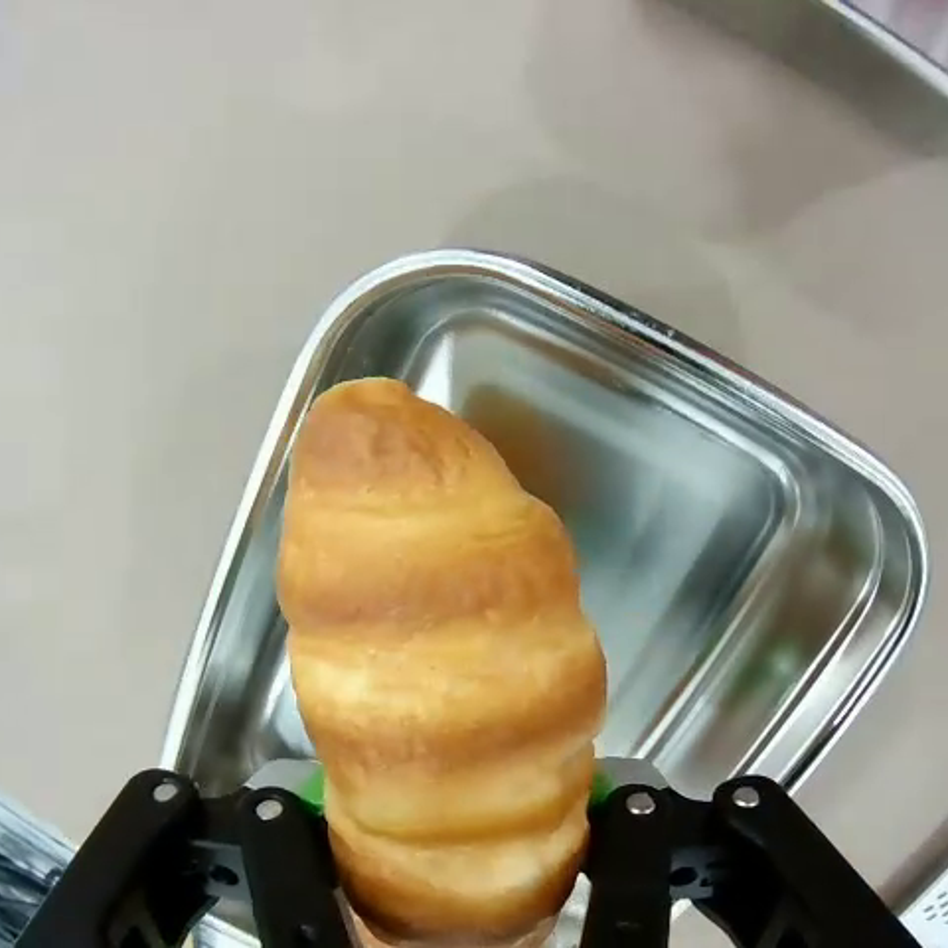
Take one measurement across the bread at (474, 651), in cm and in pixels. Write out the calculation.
True size ≈ 4.2 cm
Opposite edges: (297, 687), (591, 628)
Apparent size = √((591 − 297)² + (687 − 628)²) = 300 px
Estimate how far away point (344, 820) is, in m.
0.093
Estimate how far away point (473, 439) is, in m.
0.100
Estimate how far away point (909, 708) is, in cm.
18.7
